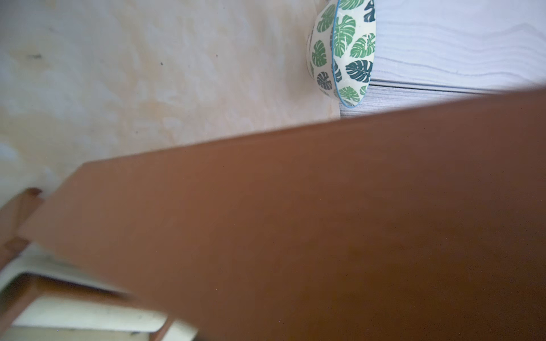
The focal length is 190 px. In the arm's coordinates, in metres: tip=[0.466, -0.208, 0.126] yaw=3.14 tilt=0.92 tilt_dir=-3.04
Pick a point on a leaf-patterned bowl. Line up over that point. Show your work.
Leaf-patterned bowl: at (342, 37)
Spot straight below the gripper: (176, 216)
Offset right in the picture ≈ 0.211 m
Offset up in the picture ≈ 0.146 m
Picture right, in the arm's axes = (cos(yaw), sin(yaw)) = (cos(3.14), sin(3.14)) = (-1.000, 0.002)
Picture up, in the arm's axes = (-sin(yaw), cos(yaw)) = (-0.002, -1.000)
Move = offset right · picture right + offset up · picture up = 0.211 · (-1.000, 0.002) + 0.146 · (-0.002, -1.000) = (-0.211, -0.146) m
New position = tip + move = (0.466, -0.208) + (-0.211, -0.146) = (0.255, -0.354) m
Length of the move = √((-0.211)² + (-0.146)²) = 0.257 m
Lined up already (within 0.02 m)? 0.257 ≥ 0.02, so no
